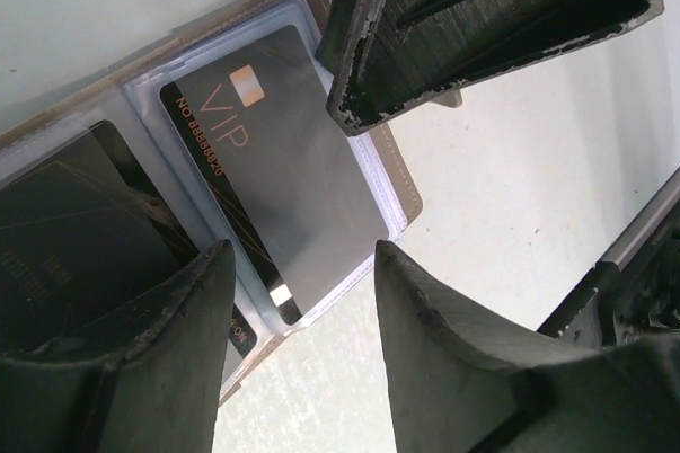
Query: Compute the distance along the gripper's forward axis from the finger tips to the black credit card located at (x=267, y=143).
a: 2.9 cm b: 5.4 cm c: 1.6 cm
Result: a
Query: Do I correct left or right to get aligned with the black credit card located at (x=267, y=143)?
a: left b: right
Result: a
